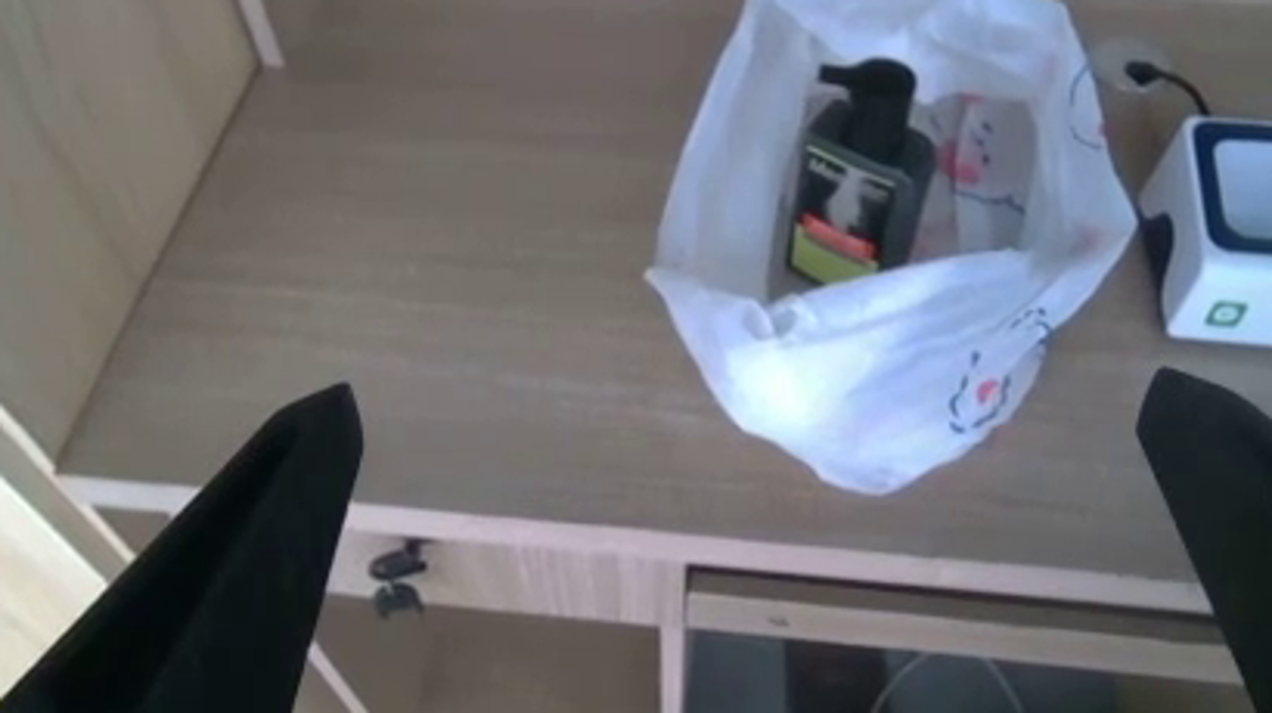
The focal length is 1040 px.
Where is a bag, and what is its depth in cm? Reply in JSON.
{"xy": [901, 221], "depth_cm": 52.0}
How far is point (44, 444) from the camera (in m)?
0.501
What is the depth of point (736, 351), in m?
0.436
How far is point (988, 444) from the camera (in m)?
0.523
